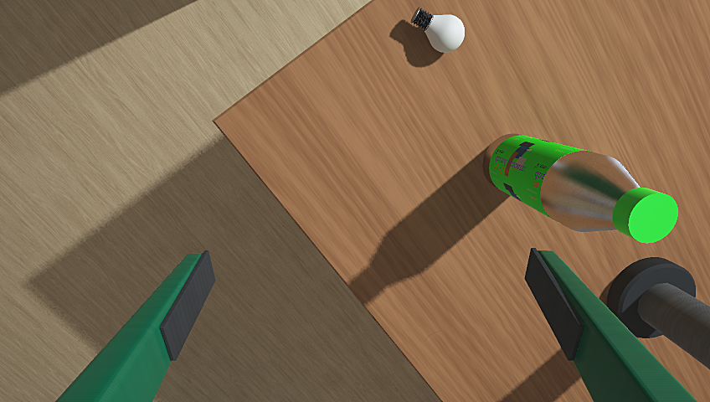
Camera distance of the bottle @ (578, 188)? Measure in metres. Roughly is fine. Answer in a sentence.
The bottle @ (578, 188) lies at roughly 0.27 metres from the camera.

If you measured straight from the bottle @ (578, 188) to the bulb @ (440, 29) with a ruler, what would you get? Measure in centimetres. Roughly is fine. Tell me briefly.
Straight-line distance, the bottle @ (578, 188) to the bulb @ (440, 29): 17 centimetres.

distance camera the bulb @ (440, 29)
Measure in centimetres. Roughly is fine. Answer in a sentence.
Relative to the camera, the bulb @ (440, 29) sits at a depth of 34 centimetres.

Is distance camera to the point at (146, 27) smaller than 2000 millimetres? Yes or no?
yes

